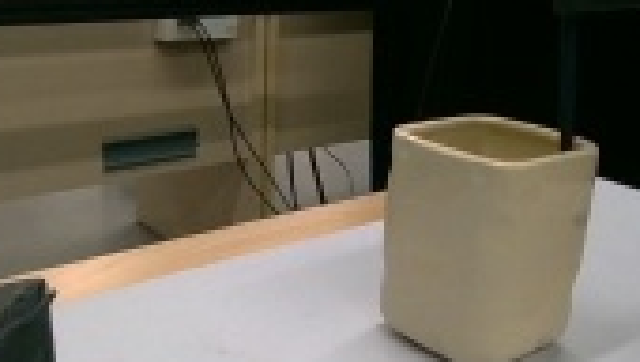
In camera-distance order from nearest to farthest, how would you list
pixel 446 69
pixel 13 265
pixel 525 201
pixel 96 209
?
pixel 525 201 < pixel 446 69 < pixel 13 265 < pixel 96 209

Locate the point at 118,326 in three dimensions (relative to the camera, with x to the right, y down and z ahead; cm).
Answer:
(-10.7, 7.7, 42.9)

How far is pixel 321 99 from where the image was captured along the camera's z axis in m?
1.90

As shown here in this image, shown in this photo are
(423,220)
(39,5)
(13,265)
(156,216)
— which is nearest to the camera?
(423,220)

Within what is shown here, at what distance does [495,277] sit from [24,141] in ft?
4.25

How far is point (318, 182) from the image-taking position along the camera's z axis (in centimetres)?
210.5

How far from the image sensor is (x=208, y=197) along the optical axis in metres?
2.02

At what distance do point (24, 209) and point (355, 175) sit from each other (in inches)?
38.11

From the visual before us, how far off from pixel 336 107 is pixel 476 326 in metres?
1.56

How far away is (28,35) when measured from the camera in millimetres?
1459

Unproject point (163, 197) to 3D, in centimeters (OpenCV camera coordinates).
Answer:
(-41.9, 4.9, 220.5)

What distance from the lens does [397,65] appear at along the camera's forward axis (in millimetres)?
1671

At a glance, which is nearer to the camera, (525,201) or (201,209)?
(525,201)

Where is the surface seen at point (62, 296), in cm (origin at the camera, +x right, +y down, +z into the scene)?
(-16.0, 7.2, 50.4)

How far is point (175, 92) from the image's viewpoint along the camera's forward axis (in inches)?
65.59

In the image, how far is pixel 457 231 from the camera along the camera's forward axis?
0.38 m

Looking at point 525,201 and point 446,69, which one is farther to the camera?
point 446,69

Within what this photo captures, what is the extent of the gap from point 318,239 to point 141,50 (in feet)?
3.69

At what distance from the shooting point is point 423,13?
1.60 m

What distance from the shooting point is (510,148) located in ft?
1.44

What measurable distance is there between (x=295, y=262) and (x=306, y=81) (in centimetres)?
135.1

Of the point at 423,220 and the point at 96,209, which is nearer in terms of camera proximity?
the point at 423,220

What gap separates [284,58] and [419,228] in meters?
1.44
